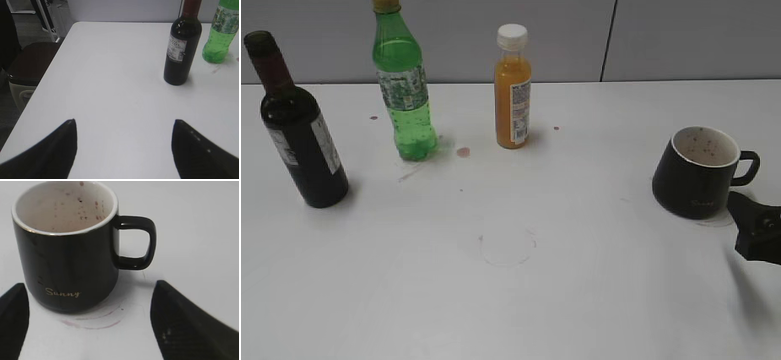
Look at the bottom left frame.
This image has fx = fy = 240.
To grasp the mug at pixel 66,250, what opening width is needed? Roughly is fine.
Answer:
95 mm
